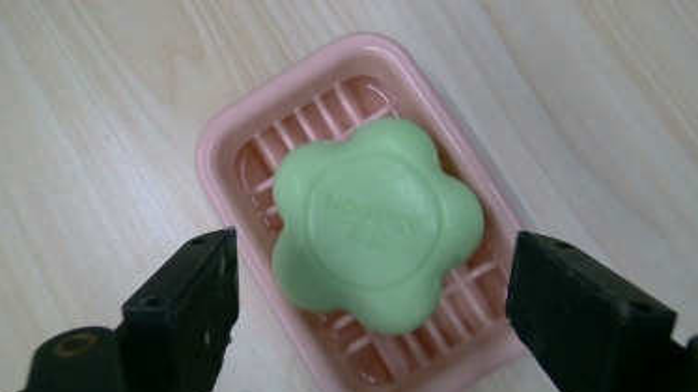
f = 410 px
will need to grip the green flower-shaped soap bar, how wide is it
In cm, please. 5.8
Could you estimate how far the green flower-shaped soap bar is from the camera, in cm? 11.6
